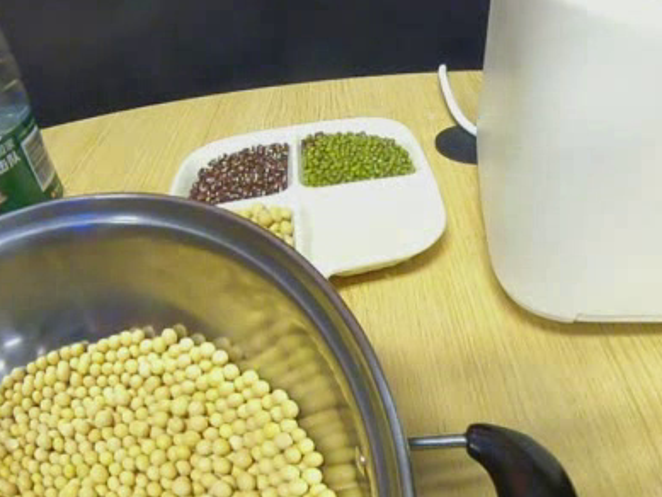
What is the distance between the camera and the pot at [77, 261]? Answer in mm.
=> Looks like 212 mm.
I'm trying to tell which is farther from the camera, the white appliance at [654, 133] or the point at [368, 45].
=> It would be the point at [368, 45].
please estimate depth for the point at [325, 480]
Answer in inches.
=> Close to 6.7 in.
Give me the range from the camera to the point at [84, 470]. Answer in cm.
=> Looks like 17.5 cm.
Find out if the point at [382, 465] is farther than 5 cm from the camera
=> yes
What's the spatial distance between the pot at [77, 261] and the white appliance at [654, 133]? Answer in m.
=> Just about 0.225 m.
